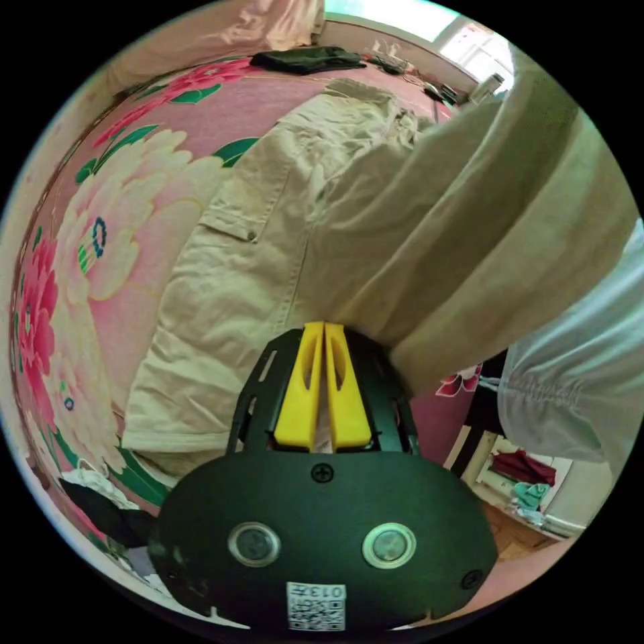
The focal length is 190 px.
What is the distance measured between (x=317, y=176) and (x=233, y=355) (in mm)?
244

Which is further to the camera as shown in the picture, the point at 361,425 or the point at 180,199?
the point at 180,199

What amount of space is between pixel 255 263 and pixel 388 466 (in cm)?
20.8

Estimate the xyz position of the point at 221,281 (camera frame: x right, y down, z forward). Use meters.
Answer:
(-0.114, -0.051, 0.188)

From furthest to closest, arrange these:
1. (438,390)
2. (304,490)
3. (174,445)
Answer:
1. (438,390)
2. (174,445)
3. (304,490)

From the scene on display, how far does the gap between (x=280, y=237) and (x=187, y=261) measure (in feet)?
0.38

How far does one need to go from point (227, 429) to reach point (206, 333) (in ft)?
0.35

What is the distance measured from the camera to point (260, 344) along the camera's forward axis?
190 mm

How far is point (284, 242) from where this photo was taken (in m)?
0.20

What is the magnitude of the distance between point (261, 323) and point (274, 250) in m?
0.08

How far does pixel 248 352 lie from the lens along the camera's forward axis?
187 mm

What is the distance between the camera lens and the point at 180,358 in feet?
0.56

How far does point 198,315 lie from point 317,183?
214 mm

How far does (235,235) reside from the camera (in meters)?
0.19

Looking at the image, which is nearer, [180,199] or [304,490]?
[304,490]

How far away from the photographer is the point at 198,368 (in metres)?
0.17

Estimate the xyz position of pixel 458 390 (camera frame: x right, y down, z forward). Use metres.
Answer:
(0.223, 0.105, 0.258)

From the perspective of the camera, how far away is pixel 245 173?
191mm

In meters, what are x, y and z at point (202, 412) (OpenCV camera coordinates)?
(-0.133, 0.093, 0.169)

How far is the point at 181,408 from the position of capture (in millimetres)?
163

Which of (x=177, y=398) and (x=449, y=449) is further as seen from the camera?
(x=449, y=449)

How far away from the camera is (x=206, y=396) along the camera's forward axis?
172 millimetres

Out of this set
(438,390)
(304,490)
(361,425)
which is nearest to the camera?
(304,490)
